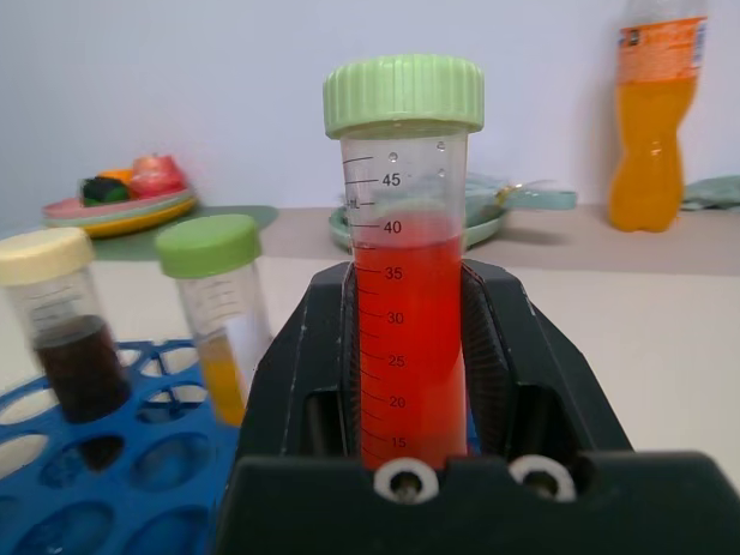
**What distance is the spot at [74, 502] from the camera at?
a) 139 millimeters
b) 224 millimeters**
a

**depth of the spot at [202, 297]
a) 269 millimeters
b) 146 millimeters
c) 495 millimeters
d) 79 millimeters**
b

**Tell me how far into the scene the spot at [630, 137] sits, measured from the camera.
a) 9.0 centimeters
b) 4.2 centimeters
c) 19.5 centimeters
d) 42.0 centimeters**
d

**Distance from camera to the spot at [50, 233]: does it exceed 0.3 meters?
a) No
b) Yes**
a

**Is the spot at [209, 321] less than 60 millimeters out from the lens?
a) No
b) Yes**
a

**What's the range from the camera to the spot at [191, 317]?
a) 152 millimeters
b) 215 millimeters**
a

